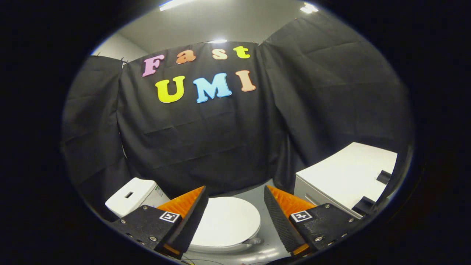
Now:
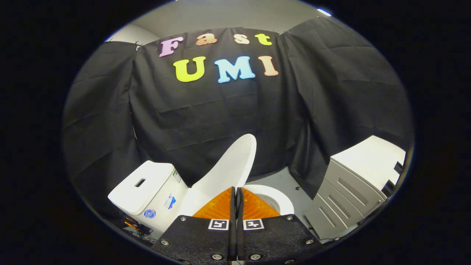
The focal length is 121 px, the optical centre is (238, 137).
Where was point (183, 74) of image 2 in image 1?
[165, 95]
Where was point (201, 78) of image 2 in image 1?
[181, 99]
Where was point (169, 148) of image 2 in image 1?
[156, 166]
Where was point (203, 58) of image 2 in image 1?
[182, 77]
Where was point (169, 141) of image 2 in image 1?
[155, 159]
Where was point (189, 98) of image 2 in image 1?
[171, 118]
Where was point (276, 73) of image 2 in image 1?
[254, 87]
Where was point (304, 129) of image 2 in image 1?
[284, 141]
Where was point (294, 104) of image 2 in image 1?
[272, 117]
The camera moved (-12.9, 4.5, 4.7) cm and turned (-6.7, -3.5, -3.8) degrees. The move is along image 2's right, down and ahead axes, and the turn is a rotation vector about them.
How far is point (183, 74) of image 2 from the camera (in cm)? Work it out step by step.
Match in image 1: (165, 95)
Lens distortion: too large to triangulate
Estimated depth ≈ 95.9 cm
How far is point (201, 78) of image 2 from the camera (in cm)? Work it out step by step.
Match in image 1: (181, 99)
Lens distortion: too large to triangulate
Estimated depth ≈ 101.2 cm
